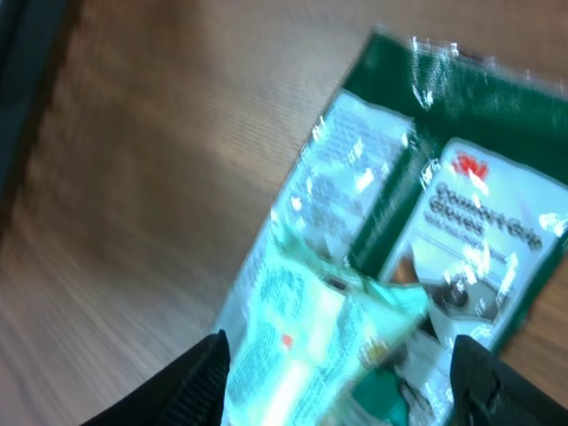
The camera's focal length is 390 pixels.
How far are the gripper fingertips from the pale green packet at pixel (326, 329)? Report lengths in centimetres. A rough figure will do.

roughly 7 cm

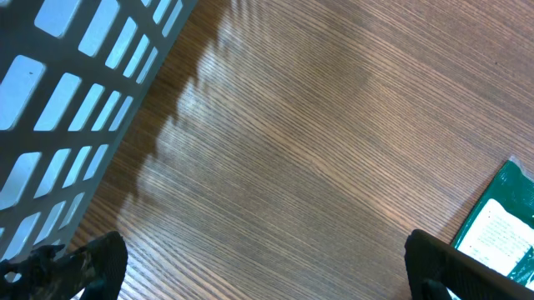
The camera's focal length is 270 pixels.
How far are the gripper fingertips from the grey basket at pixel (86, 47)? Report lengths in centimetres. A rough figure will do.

roughly 13 cm

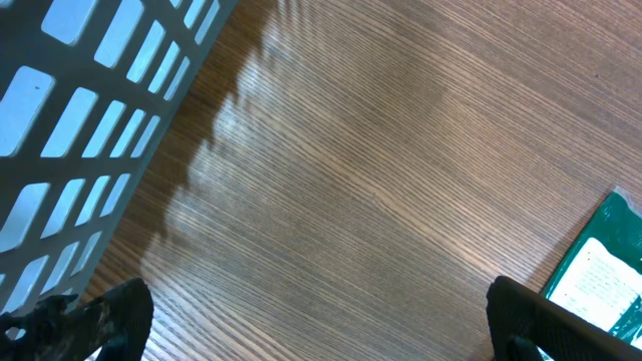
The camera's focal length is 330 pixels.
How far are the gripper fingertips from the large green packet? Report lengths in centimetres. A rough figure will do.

roughly 26 cm

